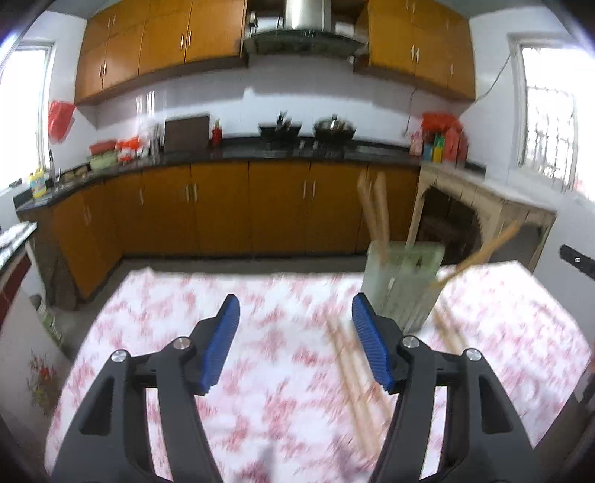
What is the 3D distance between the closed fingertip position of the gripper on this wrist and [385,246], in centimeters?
16.2

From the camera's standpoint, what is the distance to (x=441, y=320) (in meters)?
0.37

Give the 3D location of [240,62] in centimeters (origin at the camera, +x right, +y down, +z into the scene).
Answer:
(-42.2, -135.9, 128.4)

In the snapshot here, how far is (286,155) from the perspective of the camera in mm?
1318

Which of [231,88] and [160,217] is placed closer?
[160,217]

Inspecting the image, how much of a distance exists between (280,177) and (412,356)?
4.571 ft

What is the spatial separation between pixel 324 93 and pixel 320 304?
182.2 cm

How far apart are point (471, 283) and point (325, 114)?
1.72m

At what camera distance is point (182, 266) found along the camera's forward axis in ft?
5.06

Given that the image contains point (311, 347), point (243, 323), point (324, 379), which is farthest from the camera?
point (243, 323)

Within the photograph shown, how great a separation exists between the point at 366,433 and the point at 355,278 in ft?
1.09

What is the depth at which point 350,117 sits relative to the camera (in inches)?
67.72

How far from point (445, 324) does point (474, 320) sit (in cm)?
8.9

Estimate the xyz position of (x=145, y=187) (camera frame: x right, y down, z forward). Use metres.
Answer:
(-1.039, -0.378, 1.293)

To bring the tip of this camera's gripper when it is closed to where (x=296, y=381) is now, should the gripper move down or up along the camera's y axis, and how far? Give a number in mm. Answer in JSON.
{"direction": "down", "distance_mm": 157}

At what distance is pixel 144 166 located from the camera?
1.23 meters

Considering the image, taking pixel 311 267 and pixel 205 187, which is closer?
pixel 205 187

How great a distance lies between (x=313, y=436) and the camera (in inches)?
7.90

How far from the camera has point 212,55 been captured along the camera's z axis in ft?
3.59

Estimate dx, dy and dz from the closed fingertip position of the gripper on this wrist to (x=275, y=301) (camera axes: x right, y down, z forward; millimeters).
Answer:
(-41, 75, 289)

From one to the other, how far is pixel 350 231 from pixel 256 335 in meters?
1.37

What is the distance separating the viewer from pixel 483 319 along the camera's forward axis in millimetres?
354

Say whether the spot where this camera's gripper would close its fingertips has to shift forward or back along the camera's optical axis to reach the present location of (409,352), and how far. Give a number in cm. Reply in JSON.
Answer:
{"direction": "back", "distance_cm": 6.0}

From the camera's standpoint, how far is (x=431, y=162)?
1.31 meters

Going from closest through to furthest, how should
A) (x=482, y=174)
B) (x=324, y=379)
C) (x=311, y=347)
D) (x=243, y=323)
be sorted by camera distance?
(x=324, y=379) → (x=311, y=347) → (x=243, y=323) → (x=482, y=174)

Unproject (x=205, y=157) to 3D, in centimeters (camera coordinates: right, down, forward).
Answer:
(-58.6, -55.0, 131.7)

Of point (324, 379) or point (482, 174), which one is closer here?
point (324, 379)
